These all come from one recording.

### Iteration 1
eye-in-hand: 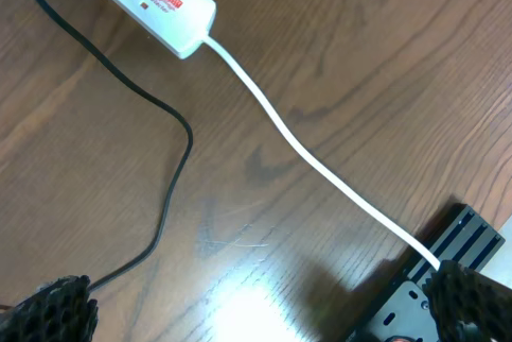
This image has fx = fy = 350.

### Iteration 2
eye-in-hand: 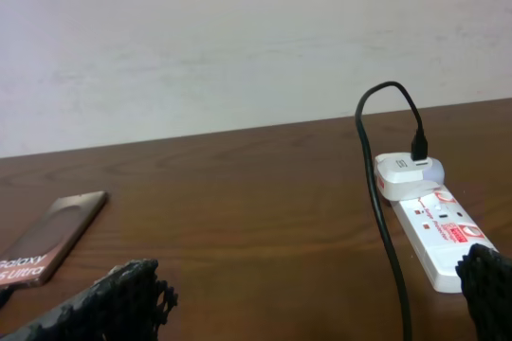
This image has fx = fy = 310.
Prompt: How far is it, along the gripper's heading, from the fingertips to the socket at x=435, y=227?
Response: Roughly 17.6 centimetres ahead of the tips.

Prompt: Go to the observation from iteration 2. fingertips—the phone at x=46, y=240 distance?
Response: The phone at x=46, y=240 is 41.4 centimetres away.

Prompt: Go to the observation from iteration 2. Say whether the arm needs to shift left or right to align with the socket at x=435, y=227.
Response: The answer is right.

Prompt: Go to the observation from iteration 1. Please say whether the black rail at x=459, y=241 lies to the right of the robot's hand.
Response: Yes.

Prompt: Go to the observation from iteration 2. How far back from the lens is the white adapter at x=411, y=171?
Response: It's 33.0 centimetres away.

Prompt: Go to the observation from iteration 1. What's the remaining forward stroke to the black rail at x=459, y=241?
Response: 23.5 centimetres or so.

